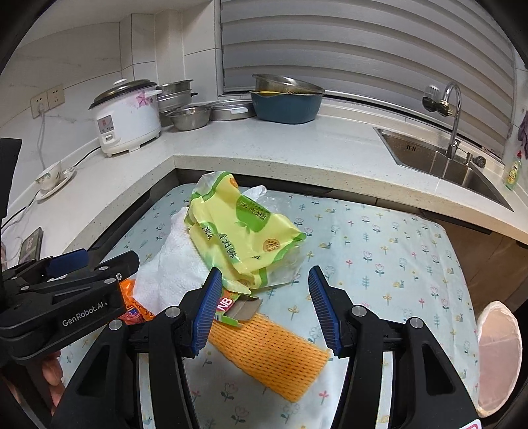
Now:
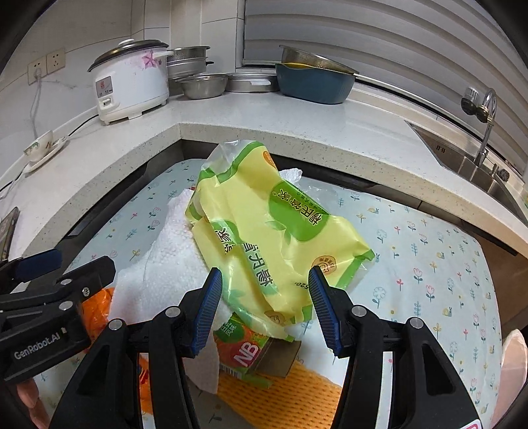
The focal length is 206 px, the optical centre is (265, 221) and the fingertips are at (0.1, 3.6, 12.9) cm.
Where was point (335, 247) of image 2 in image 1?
[277, 233]
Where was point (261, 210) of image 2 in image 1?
[231, 215]
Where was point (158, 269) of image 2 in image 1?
[168, 258]
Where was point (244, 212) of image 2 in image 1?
[219, 216]
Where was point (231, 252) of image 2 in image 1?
[212, 241]
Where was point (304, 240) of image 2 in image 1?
[257, 231]
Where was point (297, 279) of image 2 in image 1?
[254, 255]
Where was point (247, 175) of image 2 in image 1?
[221, 194]
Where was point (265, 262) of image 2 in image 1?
[231, 243]
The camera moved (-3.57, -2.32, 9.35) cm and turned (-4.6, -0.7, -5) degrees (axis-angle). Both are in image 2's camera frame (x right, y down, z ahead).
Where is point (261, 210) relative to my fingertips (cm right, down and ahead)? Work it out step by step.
In image 1: (231, 215)
Lens distortion: small
With the camera's turn undone = (231, 215) rotated by (4.6, 0.7, 5) degrees = (235, 196)
Parallax in x = 235 - 261 = -26 px
Pixels from centre = 235 - 265 = -30 px
Depth = (focal length * move right - pixels from centre * move ahead) / parallax = (206 * (-3.57) - (-30) * 9.35) / (-26) = (-735.42 - (-280.5)) / (-26) = -454.92 / (-26) = 17.5 cm
Right of the camera = (x - centre x) * depth / focal length = (261 - 265) * 17.5 / 206 = -0.3 cm
Down from the camera = (y - centre y) * depth / focal length = (210 - 221) * 17.5 / 206 = -0.9 cm
Offset = (right, down, depth) - fingertips = (-0.3, -0.9, 17.5) - (0.1, 3.6, 12.9) = (-0.4, -4.5, 4.6) cm
Between the fingers? no
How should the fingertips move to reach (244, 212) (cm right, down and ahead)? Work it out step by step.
In image 1: (219, 216)
Lens distortion: too large to triangulate
Estimated depth ~ 16.0 cm
Right of the camera = (x - centre x) * depth / focal length = (244 - 265) * 16.0 / 206 = -1.6 cm
Down from the camera = (y - centre y) * depth / focal length = (212 - 221) * 16.0 / 206 = -0.7 cm
Offset = (right, down, depth) - fingertips = (-1.6, -0.7, 16.0) - (0.1, 3.6, 12.9) = (-1.7, -4.3, 3.1) cm
Between the fingers? no
